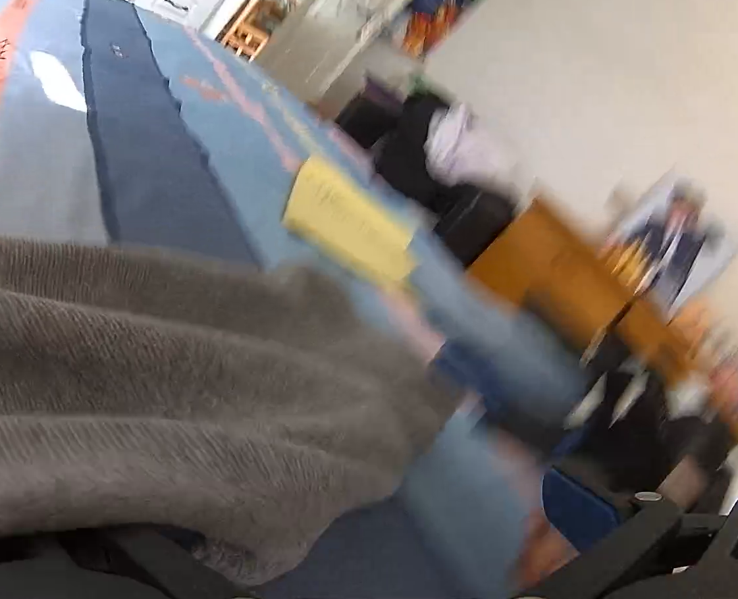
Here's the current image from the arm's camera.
**what depth is the yellow paper at (349, 226) at
Round it.**
0.7 m from the camera.

**camera to the point at (385, 20) distance pls
Round it.**
The point at (385, 20) sits about 2.3 m away.

**What is the distance between the camera and the point at (360, 60)? Round it.**
I'd estimate 2.5 m.

**distance camera the point at (105, 25)
Round it.**
I'd say 0.7 m.

